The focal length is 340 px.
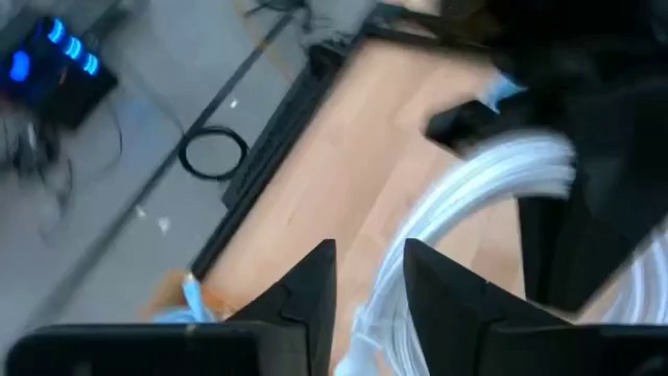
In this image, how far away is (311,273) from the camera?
80mm

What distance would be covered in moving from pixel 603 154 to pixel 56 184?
2.321 m

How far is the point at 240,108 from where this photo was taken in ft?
6.111

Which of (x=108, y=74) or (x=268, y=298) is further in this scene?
(x=108, y=74)

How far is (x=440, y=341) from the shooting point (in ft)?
0.251

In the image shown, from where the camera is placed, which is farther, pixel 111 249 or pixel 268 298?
pixel 111 249

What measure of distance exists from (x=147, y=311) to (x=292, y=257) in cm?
17.8

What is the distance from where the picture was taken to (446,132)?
0.621ft

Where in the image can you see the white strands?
(470,198)

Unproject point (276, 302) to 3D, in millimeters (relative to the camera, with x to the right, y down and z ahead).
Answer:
(-12, 22, 66)

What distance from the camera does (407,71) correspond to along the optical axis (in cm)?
54.6

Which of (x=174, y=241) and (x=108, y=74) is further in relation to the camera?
(x=108, y=74)

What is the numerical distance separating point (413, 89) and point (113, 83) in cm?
226.9

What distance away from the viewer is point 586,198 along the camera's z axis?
11.3 centimetres

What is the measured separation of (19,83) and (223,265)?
2258 millimetres

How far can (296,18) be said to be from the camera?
214.3 centimetres

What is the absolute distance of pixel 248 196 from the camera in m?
0.485

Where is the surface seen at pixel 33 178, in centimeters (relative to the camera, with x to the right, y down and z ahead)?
(-169.2, -7.4, 186.8)
